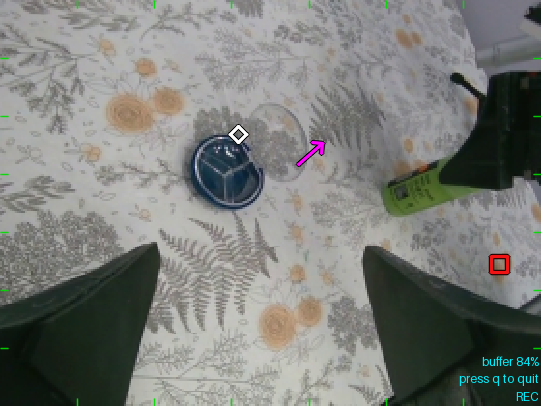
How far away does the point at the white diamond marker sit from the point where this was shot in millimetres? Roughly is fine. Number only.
383
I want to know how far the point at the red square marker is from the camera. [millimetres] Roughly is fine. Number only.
571
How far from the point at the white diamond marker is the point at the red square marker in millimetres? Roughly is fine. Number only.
467
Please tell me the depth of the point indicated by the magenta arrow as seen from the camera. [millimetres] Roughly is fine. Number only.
443
